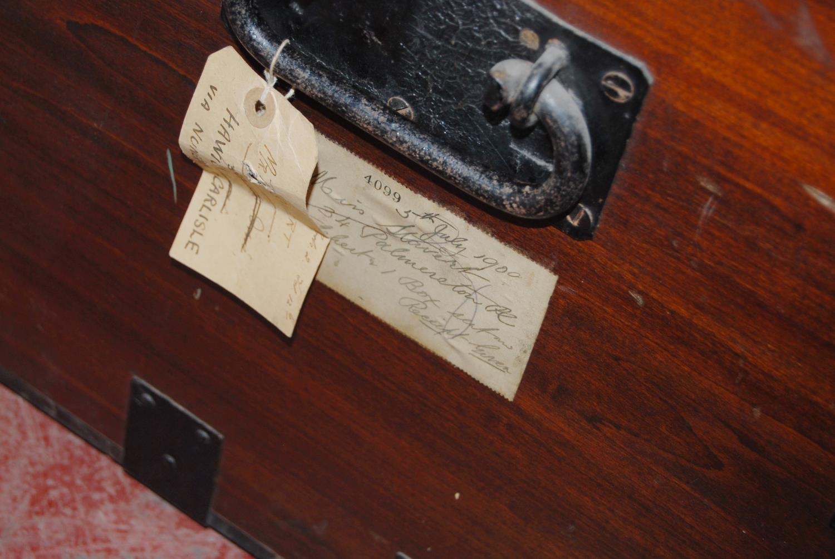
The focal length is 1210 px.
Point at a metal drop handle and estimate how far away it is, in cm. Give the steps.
Position in the image: (555, 118)
Opposite edges: (530, 63), (565, 211)
Size in the image = sqrt((565 - 530)^2 + (211 - 63)^2) = 152 px
Physical size: about 5.4 cm
Distance from the camera = focal length * physical size / size in the image = 1210 * 5.4 / 152 = 43.0 cm
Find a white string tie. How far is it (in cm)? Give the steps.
Position in the image: (272, 75)
Opposite edges: (262, 103), (281, 41)
Size in the image = sqrt((281 - 262)^2 + (103 - 41)^2) = 65 px
Physical size: about 2.6 cm
Distance from the camera = focal length * physical size / size in the image = 1210 * 2.6 / 65 = 48.4 cm
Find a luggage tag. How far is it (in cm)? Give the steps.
Position in the image: (249, 190)
Opposite edges: (229, 48), (284, 333)
Size in the image = sqrt((284 - 229)^2 + (333 - 48)^2) = 290 px
Physical size: about 12.9 cm
Distance from the camera = focal length * physical size / size in the image = 1210 * 12.9 / 290 = 53.8 cm
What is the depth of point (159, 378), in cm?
65.2
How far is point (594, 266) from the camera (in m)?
0.467
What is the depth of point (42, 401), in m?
0.723
